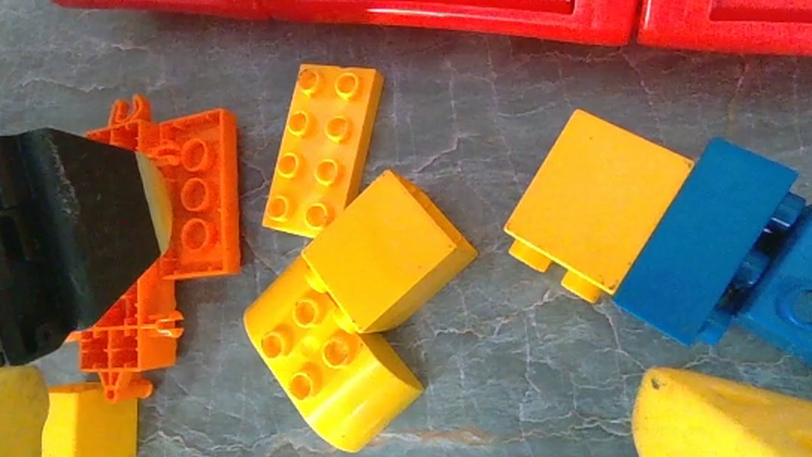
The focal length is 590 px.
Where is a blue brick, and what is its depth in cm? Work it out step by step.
Pixel: (733, 196)
Edges: (660, 328), (766, 159)
Size in the image = √((766 − 660)² + (328 − 159)²) = 199 px
Actual size ≈ 4.7 cm
Depth = focal length × actual size ÷ size in the image = 590 × 4.7 ÷ 199 = 13.9 cm
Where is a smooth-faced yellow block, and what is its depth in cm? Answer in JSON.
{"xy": [90, 432], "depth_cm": 21.3}
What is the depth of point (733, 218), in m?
0.136
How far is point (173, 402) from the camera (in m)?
0.229
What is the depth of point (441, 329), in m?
0.191
